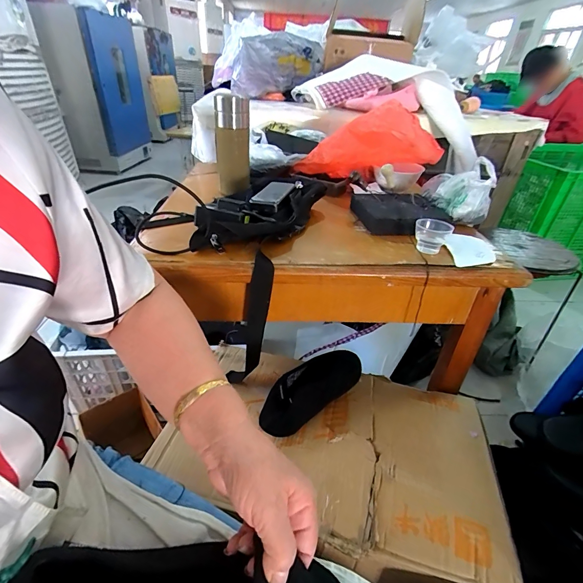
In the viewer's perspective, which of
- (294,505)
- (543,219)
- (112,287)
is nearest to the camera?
(294,505)

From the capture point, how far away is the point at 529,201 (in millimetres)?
1597

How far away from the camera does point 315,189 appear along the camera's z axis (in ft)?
2.10

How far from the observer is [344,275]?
49.1cm

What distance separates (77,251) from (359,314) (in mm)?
416

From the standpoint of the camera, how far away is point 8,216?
0.19 metres

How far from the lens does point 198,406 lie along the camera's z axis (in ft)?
0.97

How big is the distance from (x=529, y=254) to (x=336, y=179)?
563 mm

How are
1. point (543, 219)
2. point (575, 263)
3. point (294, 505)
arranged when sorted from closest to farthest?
point (294, 505) → point (575, 263) → point (543, 219)

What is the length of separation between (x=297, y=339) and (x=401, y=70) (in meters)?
0.87

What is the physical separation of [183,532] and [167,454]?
25.2 cm

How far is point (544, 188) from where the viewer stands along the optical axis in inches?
59.90

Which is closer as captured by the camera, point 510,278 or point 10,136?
point 10,136

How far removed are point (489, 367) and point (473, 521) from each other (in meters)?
0.74

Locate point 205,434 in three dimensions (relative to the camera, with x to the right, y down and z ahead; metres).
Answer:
(-0.073, 0.123, 0.283)

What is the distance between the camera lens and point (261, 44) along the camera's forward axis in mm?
1092

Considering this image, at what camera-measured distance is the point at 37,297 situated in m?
0.20

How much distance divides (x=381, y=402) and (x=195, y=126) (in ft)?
2.85

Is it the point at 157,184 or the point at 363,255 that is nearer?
the point at 363,255

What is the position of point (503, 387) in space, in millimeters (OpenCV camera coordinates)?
(689, 311, 1072)

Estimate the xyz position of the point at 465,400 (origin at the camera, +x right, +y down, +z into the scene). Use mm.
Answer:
(339, 213, 644)

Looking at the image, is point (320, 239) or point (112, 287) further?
point (320, 239)

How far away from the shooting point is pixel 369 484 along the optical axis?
49.9 centimetres
